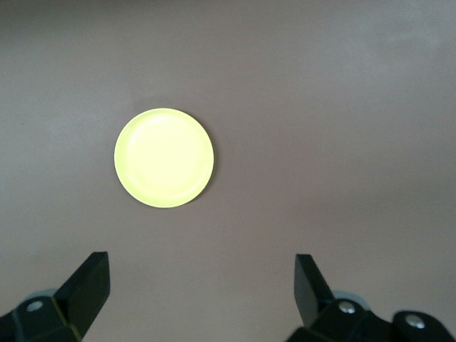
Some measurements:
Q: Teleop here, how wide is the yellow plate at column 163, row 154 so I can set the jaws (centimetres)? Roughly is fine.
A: Around 18 centimetres, I'd say.
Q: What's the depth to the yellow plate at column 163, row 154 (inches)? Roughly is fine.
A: Depth: 23 inches.
